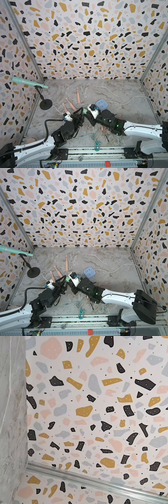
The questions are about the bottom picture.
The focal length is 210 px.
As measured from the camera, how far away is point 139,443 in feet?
2.593

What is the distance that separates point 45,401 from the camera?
28.79 inches

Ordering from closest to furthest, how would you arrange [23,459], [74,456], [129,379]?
[129,379]
[23,459]
[74,456]

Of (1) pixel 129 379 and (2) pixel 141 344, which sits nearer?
(2) pixel 141 344

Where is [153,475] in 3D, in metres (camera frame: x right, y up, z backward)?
(0.294, -0.225, -0.891)

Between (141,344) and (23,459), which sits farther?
(23,459)

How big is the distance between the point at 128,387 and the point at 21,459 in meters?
0.427

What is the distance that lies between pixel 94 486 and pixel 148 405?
446 mm

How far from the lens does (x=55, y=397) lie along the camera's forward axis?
71.9cm

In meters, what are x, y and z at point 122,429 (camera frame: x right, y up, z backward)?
(0.134, -0.037, -0.763)

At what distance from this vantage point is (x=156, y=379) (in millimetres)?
635

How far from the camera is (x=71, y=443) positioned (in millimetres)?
837

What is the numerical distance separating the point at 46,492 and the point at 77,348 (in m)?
0.551

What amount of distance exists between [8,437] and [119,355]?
1.178ft

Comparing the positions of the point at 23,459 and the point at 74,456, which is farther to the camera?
the point at 74,456

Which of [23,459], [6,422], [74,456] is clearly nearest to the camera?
[6,422]

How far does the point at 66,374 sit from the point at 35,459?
41.4 cm

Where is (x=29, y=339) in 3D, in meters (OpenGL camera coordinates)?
(-0.146, 0.194, -0.619)

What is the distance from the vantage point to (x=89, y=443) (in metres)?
0.825

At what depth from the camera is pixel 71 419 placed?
0.764 meters

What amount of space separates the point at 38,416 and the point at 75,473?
1.029 ft

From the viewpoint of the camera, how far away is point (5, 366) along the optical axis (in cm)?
47.9

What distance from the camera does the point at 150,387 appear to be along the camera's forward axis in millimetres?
651
